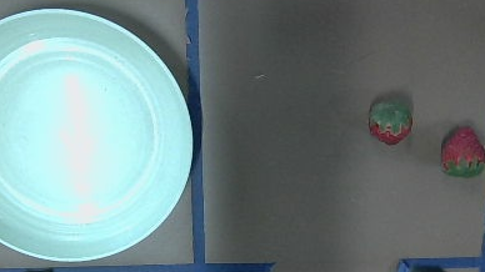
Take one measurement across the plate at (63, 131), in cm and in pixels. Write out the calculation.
Real size ≈ 19.8 cm
Edges: (61, 9), (61, 260)
Size in the image = 260 − 9 = 251 px
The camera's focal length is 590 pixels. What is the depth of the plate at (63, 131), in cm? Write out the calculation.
Distance = focal length × real size / size in the image = 590 × 19.8 / 251 = 46.5 cm
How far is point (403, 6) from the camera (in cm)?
43.1
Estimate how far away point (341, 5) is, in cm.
43.2
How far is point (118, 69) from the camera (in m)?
0.44
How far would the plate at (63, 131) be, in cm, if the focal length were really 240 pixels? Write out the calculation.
Distance = focal length × real size / size in the image = 240 × 19.8 / 251 = 18.9 cm
